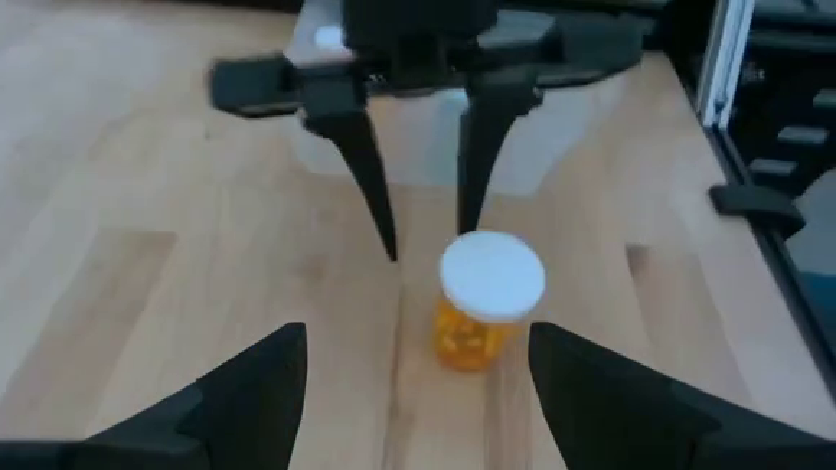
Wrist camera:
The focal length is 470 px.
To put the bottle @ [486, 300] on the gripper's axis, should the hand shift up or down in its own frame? Move down.
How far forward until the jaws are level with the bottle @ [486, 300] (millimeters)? 80 millimetres or so.
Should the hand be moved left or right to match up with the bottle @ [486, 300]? Right!
